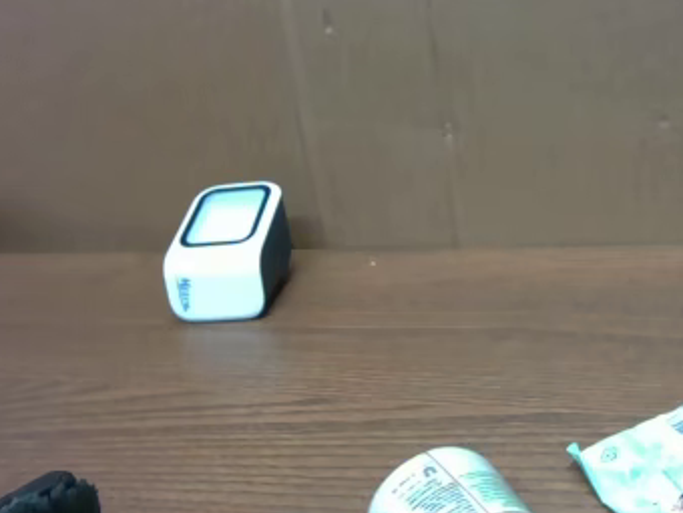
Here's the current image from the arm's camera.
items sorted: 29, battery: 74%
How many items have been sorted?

29 items have been sorted.

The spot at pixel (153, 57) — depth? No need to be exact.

About 70 cm from the camera.

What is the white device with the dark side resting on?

It is resting on a brown wood-grain surface.

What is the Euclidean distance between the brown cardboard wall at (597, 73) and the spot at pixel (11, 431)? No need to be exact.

It's about 53 cm.

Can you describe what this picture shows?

A white device with a dark side sits on a brown wood-grain surface in front of a brown wall, with part of a white printed container, a pale packet and a black object along the bottom edge.

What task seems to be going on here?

It looks like a robot or hand-held gripper may be about to handle the items on the table, but the exact task isn't clear.

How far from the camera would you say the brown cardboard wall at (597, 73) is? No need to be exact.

Around 53 cm.

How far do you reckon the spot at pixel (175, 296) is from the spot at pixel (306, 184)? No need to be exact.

approx 18 cm

